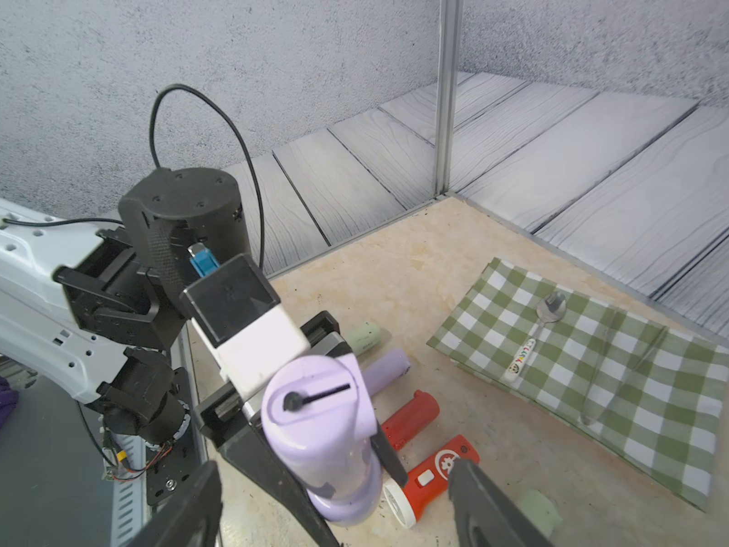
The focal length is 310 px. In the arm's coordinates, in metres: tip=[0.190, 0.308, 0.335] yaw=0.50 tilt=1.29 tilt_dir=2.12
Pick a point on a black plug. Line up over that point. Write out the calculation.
Black plug: at (293, 400)
Spot straight below the gripper: (341, 466)
Error right in the image: about -0.014 m
Error up in the image: about 0.014 m
Image right, in the arm's axes = (cos(yaw), sin(yaw)) = (cos(0.50), sin(0.50)) = (0.878, 0.479)
Image up, in the arm's axes = (-sin(yaw), cos(yaw)) = (-0.479, 0.878)
Move = error right * image right + error up * image up = -0.014 * (0.878, 0.479) + 0.014 * (-0.479, 0.878) = (-0.019, 0.006) m
Target = tip + move = (0.190, 0.308) + (-0.019, 0.006) = (0.171, 0.314) m
Length of the move = sqrt((-0.019)^2 + 0.006^2) = 0.01992 m
Lined up already (within 0.02 m)? 0.01992 < 0.02, so yes
